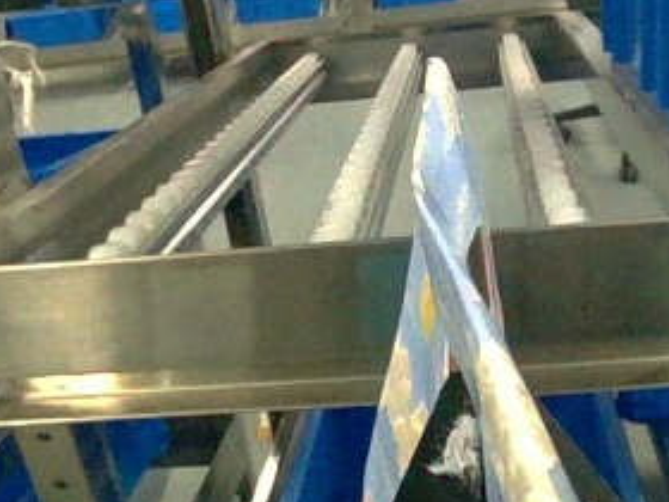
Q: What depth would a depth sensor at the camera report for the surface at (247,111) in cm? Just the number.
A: 106.8
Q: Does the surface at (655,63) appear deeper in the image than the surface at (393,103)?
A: No
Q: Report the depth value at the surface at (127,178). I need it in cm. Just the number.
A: 86.2
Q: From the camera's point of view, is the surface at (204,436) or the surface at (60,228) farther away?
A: surface at (204,436)
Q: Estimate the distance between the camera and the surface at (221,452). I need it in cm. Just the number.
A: 147.4
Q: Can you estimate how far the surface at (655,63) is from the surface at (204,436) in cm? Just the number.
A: 105.4
